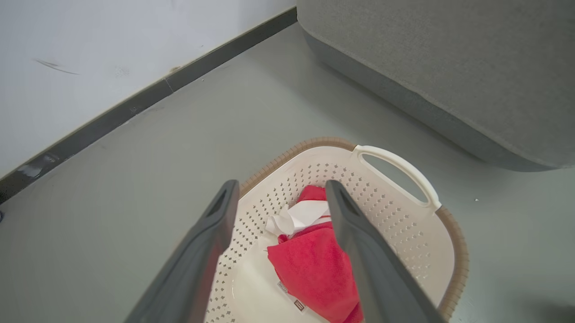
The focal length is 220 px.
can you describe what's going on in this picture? a two-fingered gripper is reaching over a laundry-style basket with some fabric inside. the basket sits on a plain grey floor, with a white wall on one side and a grey padded piece of furniture on the other.
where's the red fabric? it's inside the basket.
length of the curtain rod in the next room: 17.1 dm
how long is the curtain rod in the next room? 17.1 dm
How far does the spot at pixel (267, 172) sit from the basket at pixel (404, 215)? 18.2 centimeters
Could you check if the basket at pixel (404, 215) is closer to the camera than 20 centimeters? no
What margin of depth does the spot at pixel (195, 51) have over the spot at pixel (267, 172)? 27.5 centimeters
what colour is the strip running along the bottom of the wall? it's dark grey, almost black.
